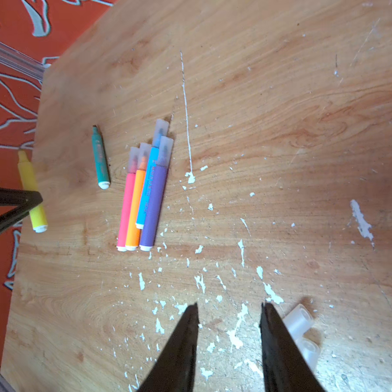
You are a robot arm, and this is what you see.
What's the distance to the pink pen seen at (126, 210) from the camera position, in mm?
315
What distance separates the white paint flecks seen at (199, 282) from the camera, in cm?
23.4
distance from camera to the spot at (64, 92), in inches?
22.0
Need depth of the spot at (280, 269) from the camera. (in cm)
17.8
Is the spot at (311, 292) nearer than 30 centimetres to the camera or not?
yes
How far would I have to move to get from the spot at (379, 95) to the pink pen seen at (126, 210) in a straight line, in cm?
29.9
